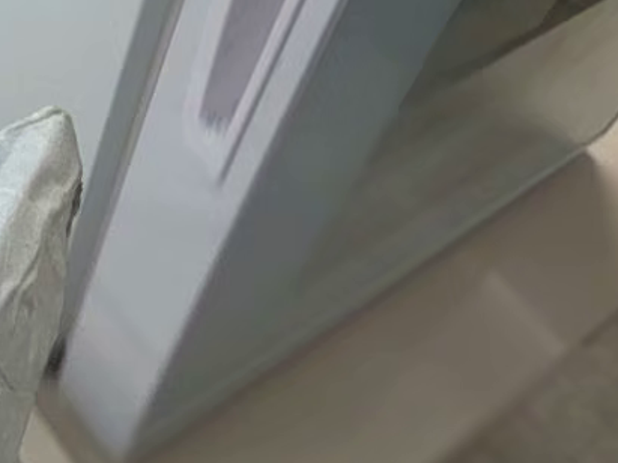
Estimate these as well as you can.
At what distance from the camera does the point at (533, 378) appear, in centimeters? 49.1 cm
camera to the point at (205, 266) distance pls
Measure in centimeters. 27.6 cm
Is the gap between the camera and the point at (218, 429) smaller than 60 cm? yep
